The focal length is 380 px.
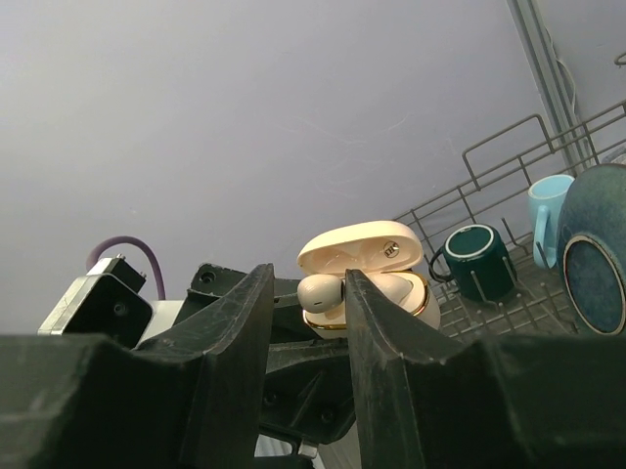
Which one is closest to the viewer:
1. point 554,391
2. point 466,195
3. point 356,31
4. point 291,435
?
point 554,391

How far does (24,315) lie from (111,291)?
1.730ft

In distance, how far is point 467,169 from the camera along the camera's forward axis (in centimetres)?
70.3

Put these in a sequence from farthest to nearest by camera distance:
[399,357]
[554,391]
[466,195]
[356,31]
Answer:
1. [466,195]
2. [356,31]
3. [399,357]
4. [554,391]

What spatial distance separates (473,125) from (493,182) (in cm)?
11.0

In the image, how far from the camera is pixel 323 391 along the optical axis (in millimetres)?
174

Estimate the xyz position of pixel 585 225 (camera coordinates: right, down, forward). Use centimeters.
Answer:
(24.2, -0.8, 33.9)

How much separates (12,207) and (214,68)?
0.364 meters

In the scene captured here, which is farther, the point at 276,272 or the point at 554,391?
the point at 276,272

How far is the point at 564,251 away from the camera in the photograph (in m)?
0.380

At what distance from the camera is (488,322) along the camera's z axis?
531 mm

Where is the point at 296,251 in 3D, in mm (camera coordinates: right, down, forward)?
(-30, 30, 647)

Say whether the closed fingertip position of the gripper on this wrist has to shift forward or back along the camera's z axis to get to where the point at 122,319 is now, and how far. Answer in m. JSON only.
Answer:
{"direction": "forward", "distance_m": 0.056}

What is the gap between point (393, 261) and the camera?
14.6cm

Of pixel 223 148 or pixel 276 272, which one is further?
pixel 276 272

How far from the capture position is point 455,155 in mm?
695

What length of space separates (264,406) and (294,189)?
474 mm

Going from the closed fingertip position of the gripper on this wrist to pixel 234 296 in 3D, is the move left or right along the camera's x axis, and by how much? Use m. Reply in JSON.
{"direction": "left", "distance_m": 0.020}

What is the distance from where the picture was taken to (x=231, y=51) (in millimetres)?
574

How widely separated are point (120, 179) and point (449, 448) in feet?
2.049

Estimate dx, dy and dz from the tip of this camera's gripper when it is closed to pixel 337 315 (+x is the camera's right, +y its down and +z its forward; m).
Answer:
(0.012, 0.014, 0.002)

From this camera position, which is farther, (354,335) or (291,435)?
(291,435)

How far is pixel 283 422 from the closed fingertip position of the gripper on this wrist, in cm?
8.1

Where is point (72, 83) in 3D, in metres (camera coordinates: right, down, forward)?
(-0.343, -0.214, 0.538)

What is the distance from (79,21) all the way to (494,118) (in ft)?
2.249

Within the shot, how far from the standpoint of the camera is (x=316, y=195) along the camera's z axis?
64.2 centimetres

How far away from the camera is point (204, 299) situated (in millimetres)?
209
